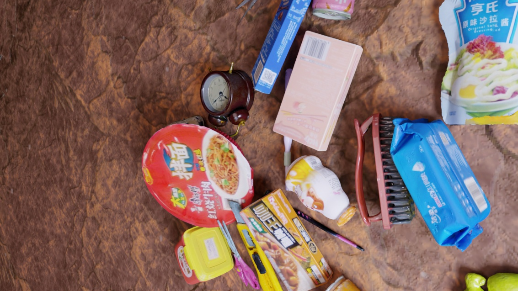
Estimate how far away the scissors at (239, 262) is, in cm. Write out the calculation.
Edge pixels: (216, 220), (256, 289)
True size across the view: about 12.9 cm
Size in the image = sqrt((256 - 216)^2 + (289 - 220)^2) = 80 px
Focal length: about 420 px
Depth = focal length * true size / size in the image = 420 * 12.9 / 80 = 67.7 cm
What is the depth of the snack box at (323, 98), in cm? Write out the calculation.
Edge pixels: (335, 38), (299, 143)
True size across the view: about 16.0 cm
Size in the image = sqrt((335 - 299)^2 + (143 - 38)^2) = 111 px
Depth = focal length * true size / size in the image = 420 * 16.0 / 111 = 60.5 cm
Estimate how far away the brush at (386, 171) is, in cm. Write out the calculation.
Edge pixels: (365, 120), (391, 226)
True size across the view: about 14.2 cm
Size in the image = sqrt((391 - 365)^2 + (226 - 120)^2) = 109 px
Depth = focal length * true size / size in the image = 420 * 14.2 / 109 = 54.7 cm
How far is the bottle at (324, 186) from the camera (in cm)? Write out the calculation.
Edge pixels: (291, 163), (350, 219)
True size across the view: about 11.6 cm
Size in the image = sqrt((350 - 291)^2 + (219 - 163)^2) = 81 px
Depth = focal length * true size / size in the image = 420 * 11.6 / 81 = 60.1 cm
